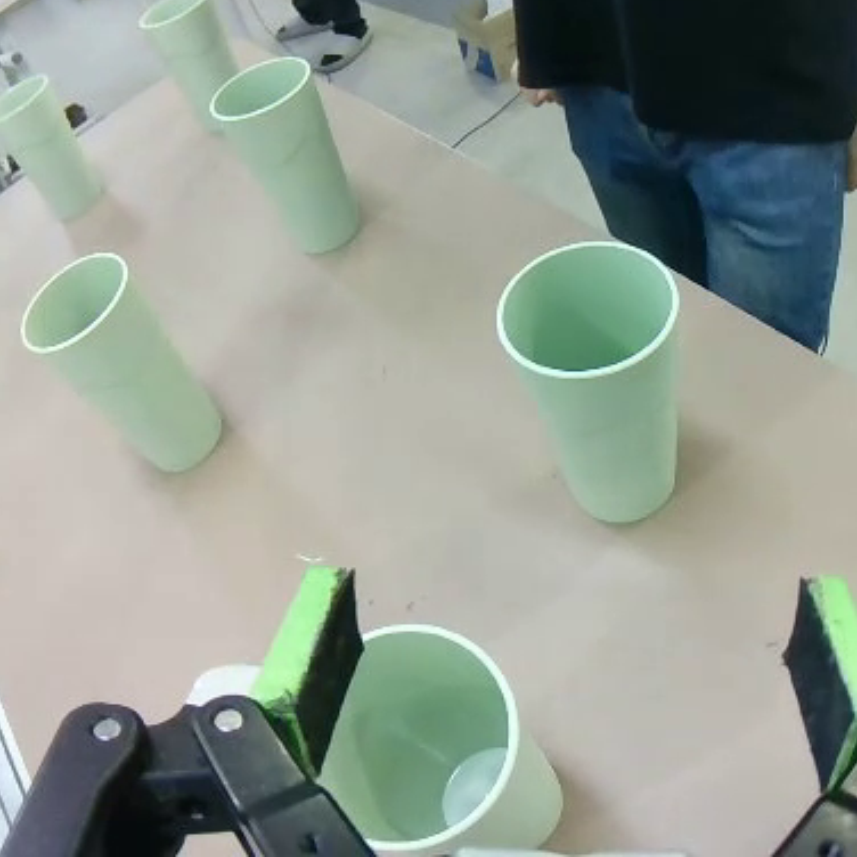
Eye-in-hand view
The true width of the big cup near [270, 115] is 0.07 meters.
A straight line from the big cup near [270, 115] to the small cardboard box near [486, 37] would be 1.90 meters long.
Relative to the camera, the small cardboard box sits at a depth of 2.35 meters.
